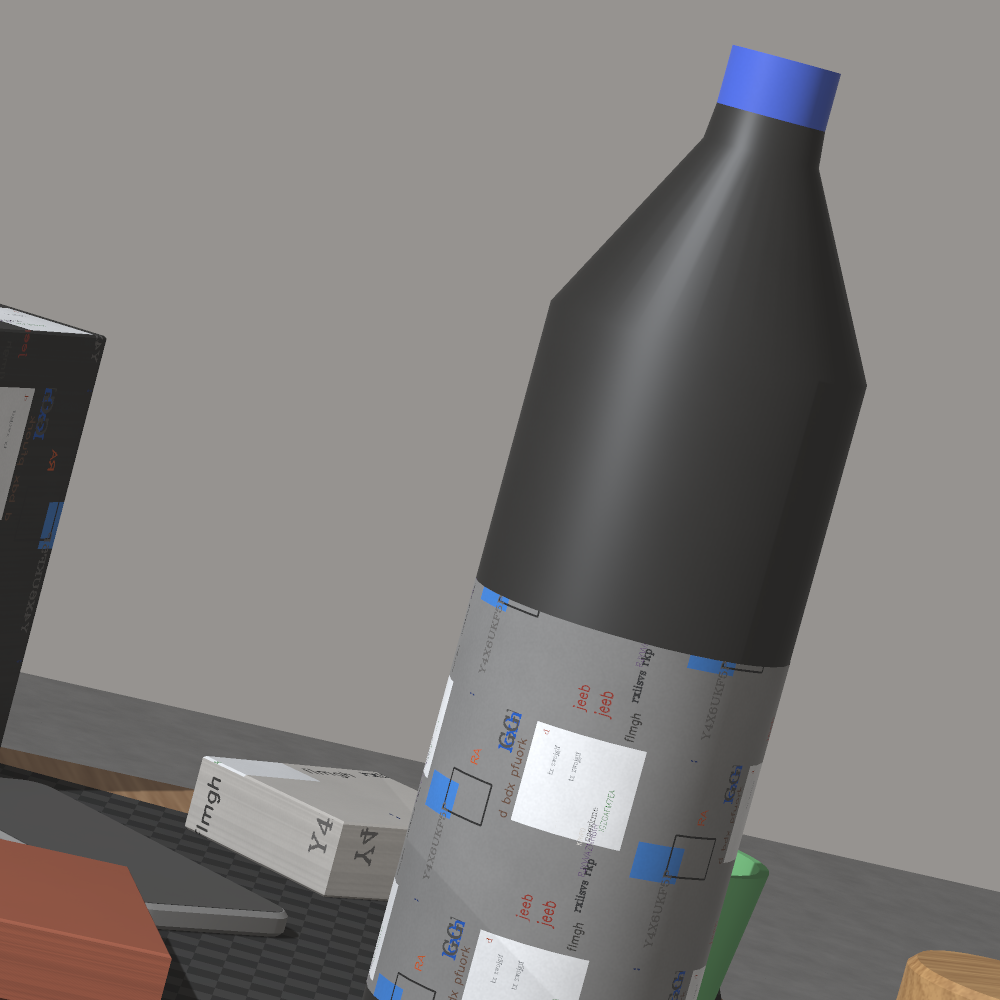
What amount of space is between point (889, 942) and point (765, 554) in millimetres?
4541

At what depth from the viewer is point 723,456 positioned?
1159 millimetres

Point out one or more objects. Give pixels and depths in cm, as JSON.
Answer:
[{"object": "bottle", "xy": [640, 582], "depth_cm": 116.2}, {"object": "box", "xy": [306, 822], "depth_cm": 152.2}]

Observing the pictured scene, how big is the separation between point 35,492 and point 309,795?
14.1cm

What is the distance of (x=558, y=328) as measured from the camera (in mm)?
1181

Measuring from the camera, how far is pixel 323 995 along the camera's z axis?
136.8 centimetres

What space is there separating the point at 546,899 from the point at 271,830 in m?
0.37

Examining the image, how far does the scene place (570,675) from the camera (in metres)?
1.17

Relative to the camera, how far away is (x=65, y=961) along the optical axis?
1.26m

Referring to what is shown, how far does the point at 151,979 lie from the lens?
1.26m

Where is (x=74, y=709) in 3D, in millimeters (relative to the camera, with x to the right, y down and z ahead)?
(-548, 270, 5747)

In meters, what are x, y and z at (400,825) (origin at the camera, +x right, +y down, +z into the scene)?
(-0.034, 0.112, 1.531)

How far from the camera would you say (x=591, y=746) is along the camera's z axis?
116.6cm

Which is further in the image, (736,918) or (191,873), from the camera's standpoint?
(191,873)

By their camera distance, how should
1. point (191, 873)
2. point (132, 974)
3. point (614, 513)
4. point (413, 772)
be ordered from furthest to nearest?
1. point (413, 772)
2. point (191, 873)
3. point (132, 974)
4. point (614, 513)

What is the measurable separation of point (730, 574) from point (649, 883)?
85mm

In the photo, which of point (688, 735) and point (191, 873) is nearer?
point (688, 735)

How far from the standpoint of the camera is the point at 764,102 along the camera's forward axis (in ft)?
3.86
